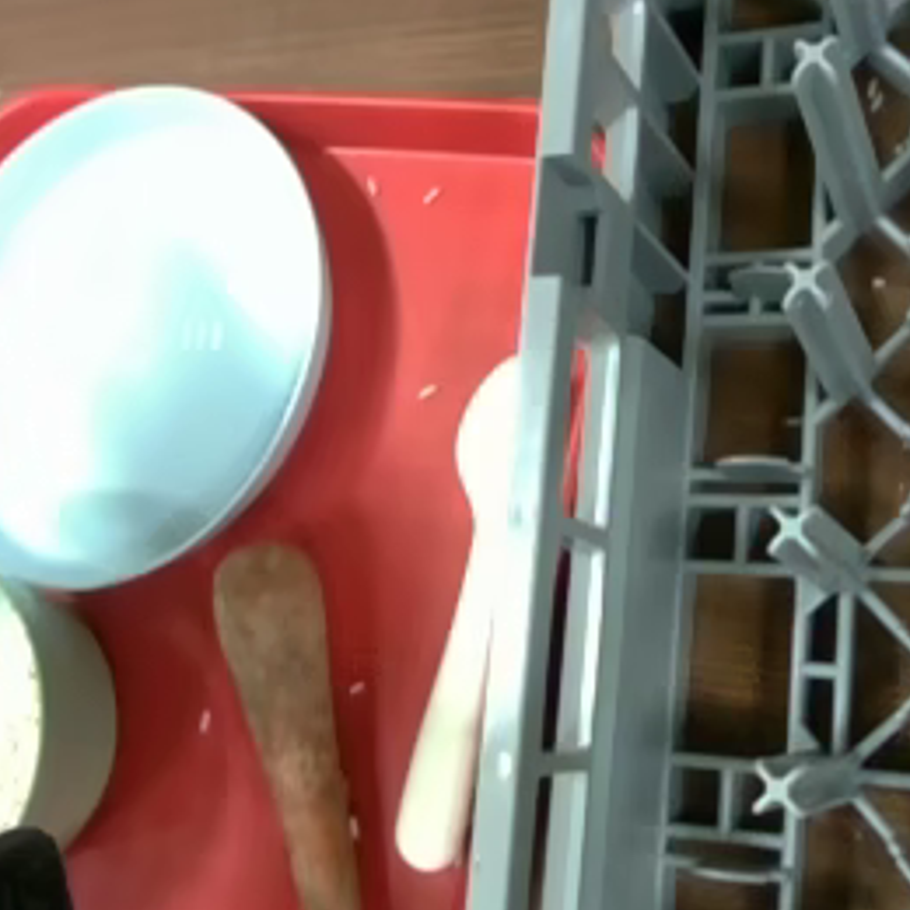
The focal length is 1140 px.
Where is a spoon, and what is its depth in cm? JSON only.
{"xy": [446, 761], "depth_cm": 33.8}
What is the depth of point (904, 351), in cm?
31.8
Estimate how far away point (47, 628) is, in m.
0.37
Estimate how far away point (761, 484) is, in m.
0.32
